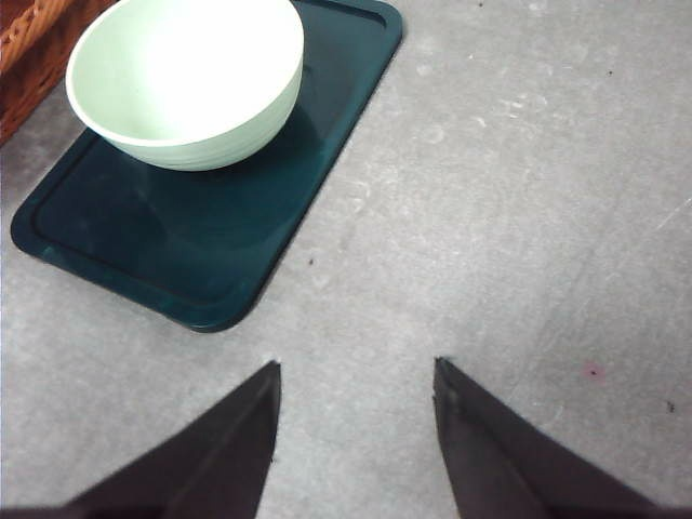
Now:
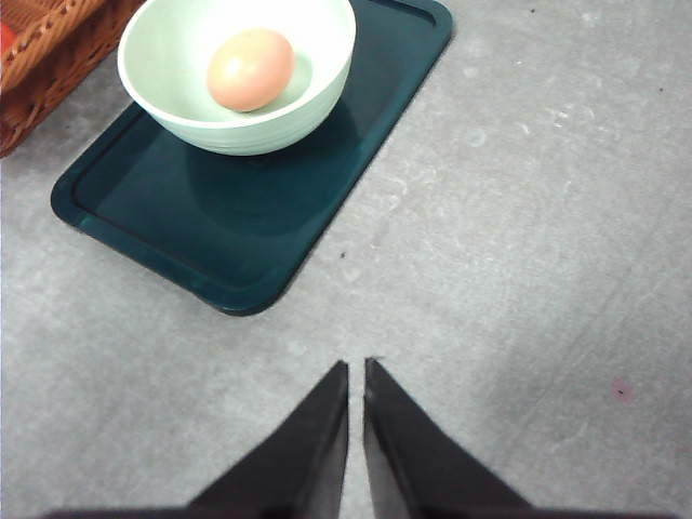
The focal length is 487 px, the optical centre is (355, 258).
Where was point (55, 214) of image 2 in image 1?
[16, 246]
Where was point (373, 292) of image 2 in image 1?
[344, 296]
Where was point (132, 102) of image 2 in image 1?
[85, 126]
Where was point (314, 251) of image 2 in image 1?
[282, 260]
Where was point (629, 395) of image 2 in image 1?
[602, 374]
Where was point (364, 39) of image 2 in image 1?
[316, 46]
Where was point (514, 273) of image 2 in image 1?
[481, 264]
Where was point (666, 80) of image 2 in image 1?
[614, 63]
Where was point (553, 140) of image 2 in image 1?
[509, 130]
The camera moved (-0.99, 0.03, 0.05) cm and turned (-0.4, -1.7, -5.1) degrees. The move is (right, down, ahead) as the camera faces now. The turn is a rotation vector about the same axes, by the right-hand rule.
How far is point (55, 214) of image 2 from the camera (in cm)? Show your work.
In image 1: (16, 246)
Lens distortion: small
Corrected for the turn = (16, 246) rotated by (0.4, 1.7, 5.1) degrees = (39, 214)
Shift in x = 39 - 55 = -16 px
Pixels from centre = 39 - 355 = -316 px
Depth = (focal length * move right - pixels from centre * move ahead) / shift = (487 * (-0.99) - (-316) * 0.05) / (-16) = (-482.13 - (-15.8)) / (-16) = -466.33 / (-16) = 29.1 cm
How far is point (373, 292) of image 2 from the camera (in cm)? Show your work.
In image 1: (344, 296)
Lens distortion: small
Corrected for the turn = (344, 296) rotated by (0.4, 1.7, 5.1) degrees = (355, 292)
Shift in x = 355 - 373 = -18 px
Pixels from centre = 355 - 355 = 0 px
Depth = (focal length * move right - pixels from centre * move ahead) / shift = (487 * (-0.99) - 0 * 0.05) / (-18) = (-482.13 - 0) / (-18) = -482.13 / (-18) = 26.8 cm
